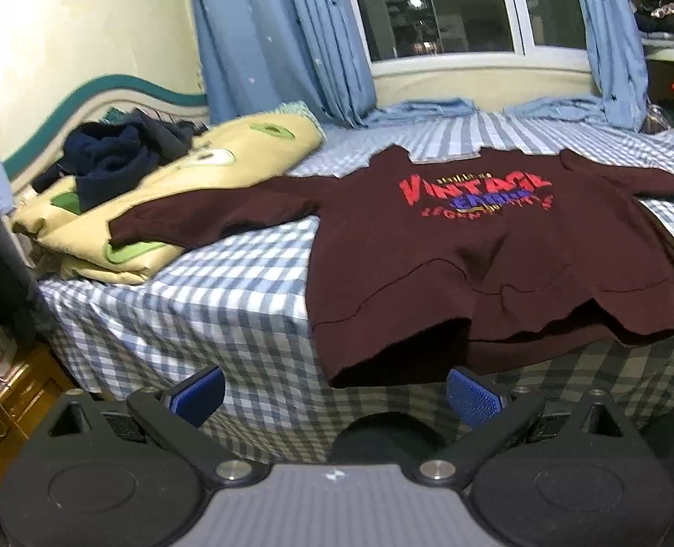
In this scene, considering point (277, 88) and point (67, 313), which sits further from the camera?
point (277, 88)

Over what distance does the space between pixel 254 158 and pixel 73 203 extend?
1.559 feet

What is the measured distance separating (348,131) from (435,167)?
0.914 m

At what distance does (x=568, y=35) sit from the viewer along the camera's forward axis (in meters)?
1.115

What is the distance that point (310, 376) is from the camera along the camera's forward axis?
36.8cm

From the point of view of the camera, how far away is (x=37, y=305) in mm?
529

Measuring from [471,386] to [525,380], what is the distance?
0.239 metres

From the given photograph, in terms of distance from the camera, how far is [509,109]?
52.48 inches

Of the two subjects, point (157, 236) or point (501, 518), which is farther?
point (157, 236)

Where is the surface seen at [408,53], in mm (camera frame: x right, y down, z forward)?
(366, -1134, 1495)

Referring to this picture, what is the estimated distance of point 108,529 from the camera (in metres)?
0.034

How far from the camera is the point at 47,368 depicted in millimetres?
600

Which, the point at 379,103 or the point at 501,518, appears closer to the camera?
the point at 501,518

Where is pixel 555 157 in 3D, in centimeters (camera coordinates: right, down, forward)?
(47.9, -25.8, 62.2)

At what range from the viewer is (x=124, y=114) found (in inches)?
47.08

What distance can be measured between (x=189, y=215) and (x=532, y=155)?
2.395 feet

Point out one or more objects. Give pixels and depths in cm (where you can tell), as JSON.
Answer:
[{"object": "wooden cabinet", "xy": [10, 410]}, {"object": "folded yellow quilt", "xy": [183, 181], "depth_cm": 66.9}, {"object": "blue-checked bed", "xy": [220, 298], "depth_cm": 38.9}, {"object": "small maroon sweatshirt", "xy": [496, 261], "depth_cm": 31.0}]

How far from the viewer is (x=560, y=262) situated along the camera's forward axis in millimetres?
265
